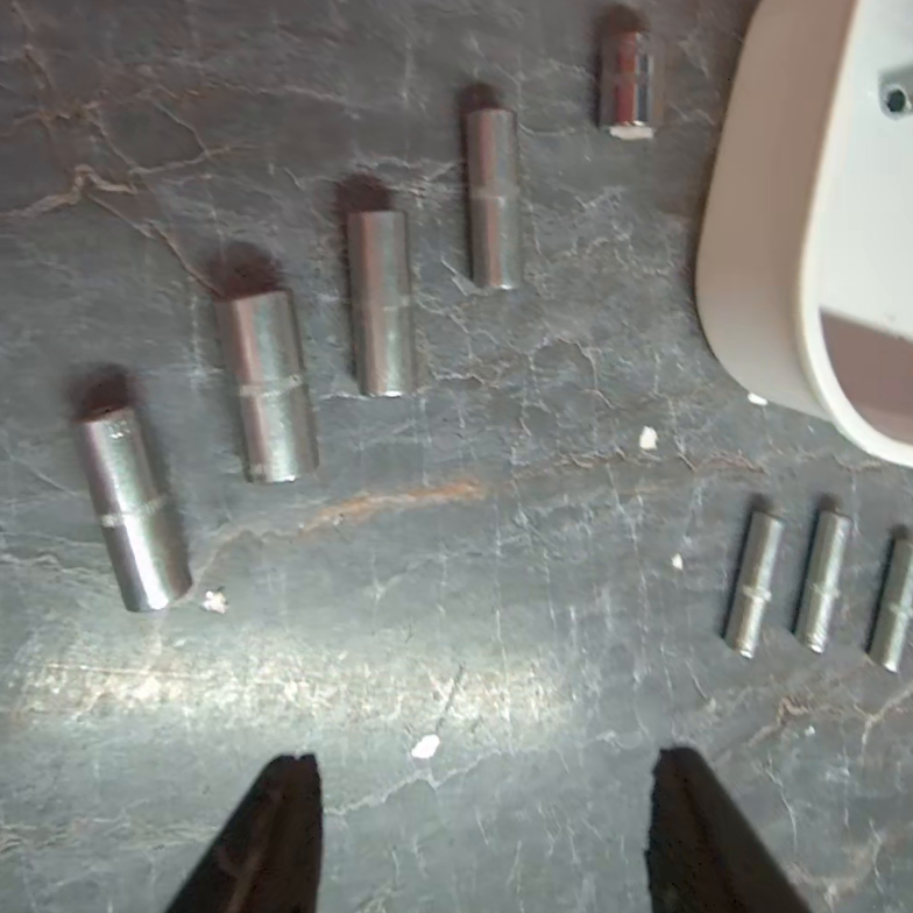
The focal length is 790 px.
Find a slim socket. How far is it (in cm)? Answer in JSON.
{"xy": [379, 227], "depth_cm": 21.1}
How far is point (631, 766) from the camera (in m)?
0.273
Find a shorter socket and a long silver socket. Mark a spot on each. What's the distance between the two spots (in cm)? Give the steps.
Shorter socket: at (759, 558), depth: about 27.7 cm
Long silver socket: at (137, 518), depth: about 19.1 cm
Gap in the image plane: about 18.4 cm
Depth gap = 27.7 - 19.1 = 8.6 cm
Straight-line distance = sqrt(gap in the image plane^2 + depth gap^2) = sqrt(18.4^2 + 8.6^2) = 20.3 cm
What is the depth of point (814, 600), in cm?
29.0
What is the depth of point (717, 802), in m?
0.084
